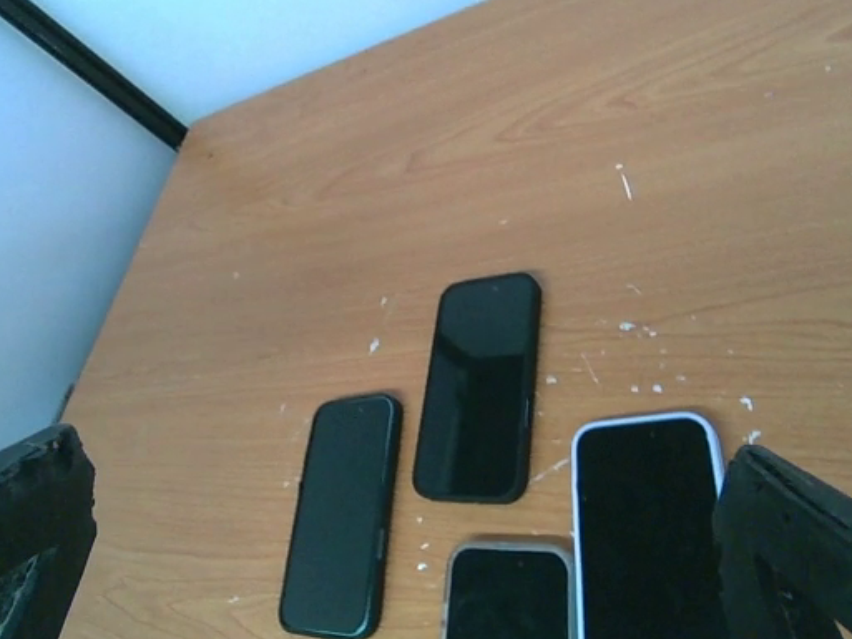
Question: How far ahead of the fingertips is the black phone case seen at x=374, y=606, measured along the gripper's pointing direction? A rough figure will do.
Answer: about 168 mm

Question: What lateral and vertical jog brings the TCP onto the line toward the black phone case seen at x=374, y=606? A rough figure will do.
Answer: 18 mm left, then 294 mm down

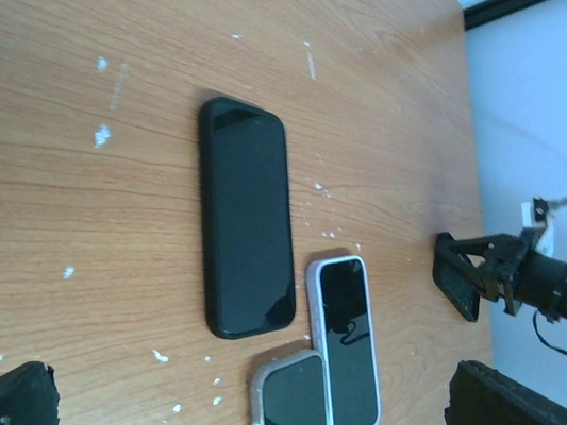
Question: How far ahead of the fingertips is the black phone case seen at x=217, y=106, measured along the gripper's pointing direction? A rough figure will do.
Answer: about 195 mm

Question: What lateral and vertical jog brings the TCP onto the line toward the black phone case seen at x=217, y=106? A rough figure will do.
Answer: 21 mm left, then 36 mm up

